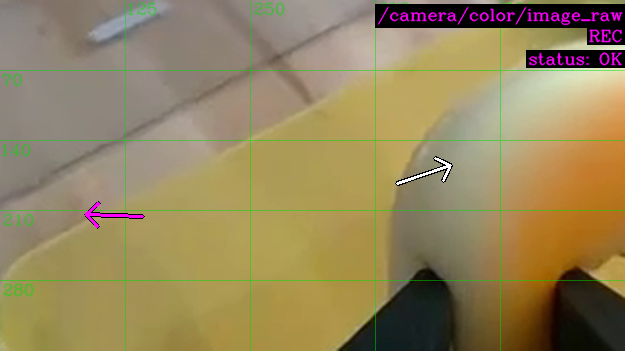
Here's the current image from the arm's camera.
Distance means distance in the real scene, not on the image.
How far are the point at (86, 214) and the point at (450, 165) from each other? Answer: 215 millimetres.
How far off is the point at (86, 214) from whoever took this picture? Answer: 292 millimetres.
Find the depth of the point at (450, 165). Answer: 104 millimetres.
